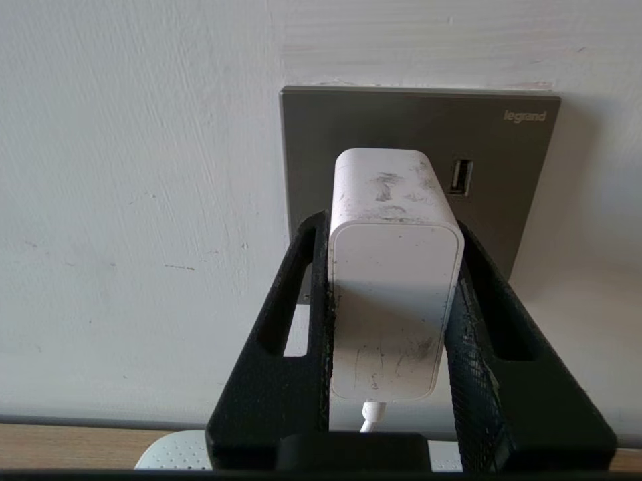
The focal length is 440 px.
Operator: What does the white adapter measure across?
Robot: I'd say 1.1 inches.
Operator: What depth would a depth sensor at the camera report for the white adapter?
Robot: I'd estimate 3.6 inches.
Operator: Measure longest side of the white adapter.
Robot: close to 2.7 inches
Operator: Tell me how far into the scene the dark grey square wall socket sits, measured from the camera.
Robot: 5.7 inches, roughly.
